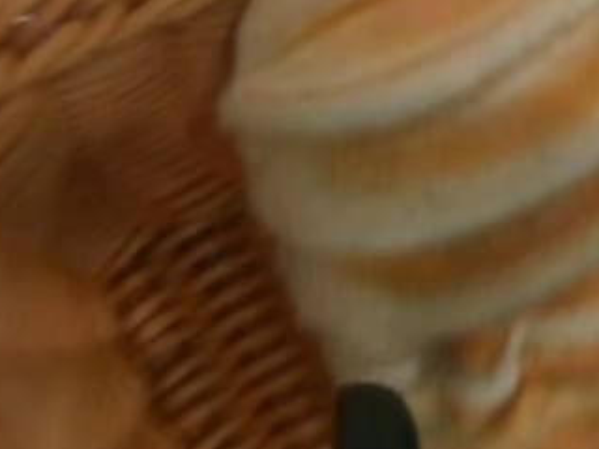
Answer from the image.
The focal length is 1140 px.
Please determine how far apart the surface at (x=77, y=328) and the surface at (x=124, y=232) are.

It comes to 2.4 centimeters.

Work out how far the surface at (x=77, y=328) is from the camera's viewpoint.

Depth: 25.5 centimeters.

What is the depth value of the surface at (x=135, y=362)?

Depth: 25.9 centimeters.

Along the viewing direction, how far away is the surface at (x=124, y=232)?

Its depth is about 26.0 centimeters.

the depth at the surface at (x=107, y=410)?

It's about 25.4 centimeters away.

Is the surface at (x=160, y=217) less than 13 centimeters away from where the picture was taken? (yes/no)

No

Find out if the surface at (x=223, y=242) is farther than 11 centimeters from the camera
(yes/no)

Yes

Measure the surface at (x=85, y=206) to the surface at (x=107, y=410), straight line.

Roughly 4.6 centimeters.

